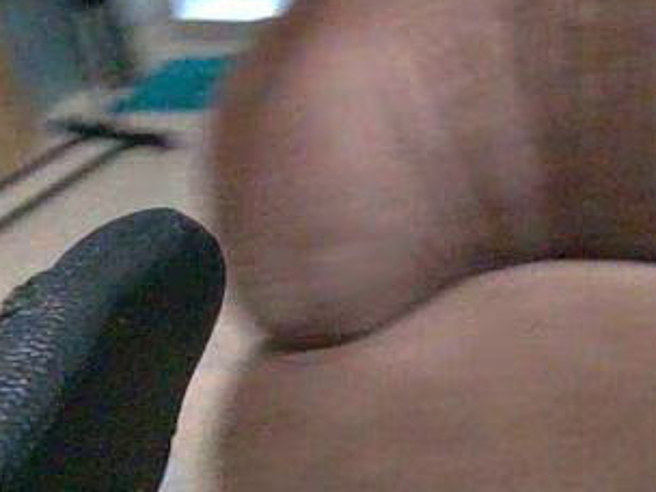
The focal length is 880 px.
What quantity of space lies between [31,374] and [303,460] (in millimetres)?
648

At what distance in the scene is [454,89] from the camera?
0.805m

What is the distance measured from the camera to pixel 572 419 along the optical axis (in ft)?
2.152

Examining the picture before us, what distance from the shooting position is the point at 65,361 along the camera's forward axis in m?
0.070

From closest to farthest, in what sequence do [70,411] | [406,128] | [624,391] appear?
[70,411], [624,391], [406,128]

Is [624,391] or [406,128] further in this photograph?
[406,128]

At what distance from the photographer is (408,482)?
2.111 feet

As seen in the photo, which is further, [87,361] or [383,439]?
[383,439]

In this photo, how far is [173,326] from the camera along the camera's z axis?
8.9 centimetres

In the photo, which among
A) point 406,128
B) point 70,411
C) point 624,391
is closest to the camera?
point 70,411

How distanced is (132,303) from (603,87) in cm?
77.8

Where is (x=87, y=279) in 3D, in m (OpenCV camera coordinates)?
(-0.021, 0.003, 0.080)

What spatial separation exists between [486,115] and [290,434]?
0.340m

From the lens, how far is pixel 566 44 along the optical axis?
79.5 cm

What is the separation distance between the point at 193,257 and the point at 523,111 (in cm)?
75.8

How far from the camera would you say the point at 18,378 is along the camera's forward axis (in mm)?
68

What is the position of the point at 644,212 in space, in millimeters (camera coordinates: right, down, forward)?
(304, -31, 816)

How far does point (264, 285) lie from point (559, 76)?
0.334 m

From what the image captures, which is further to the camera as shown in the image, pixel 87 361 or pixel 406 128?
pixel 406 128

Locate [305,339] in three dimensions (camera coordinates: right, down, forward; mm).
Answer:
(-18, 85, 810)

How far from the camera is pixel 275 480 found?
27.41 inches

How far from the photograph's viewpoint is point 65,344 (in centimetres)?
7.1

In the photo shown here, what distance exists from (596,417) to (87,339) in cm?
63.5
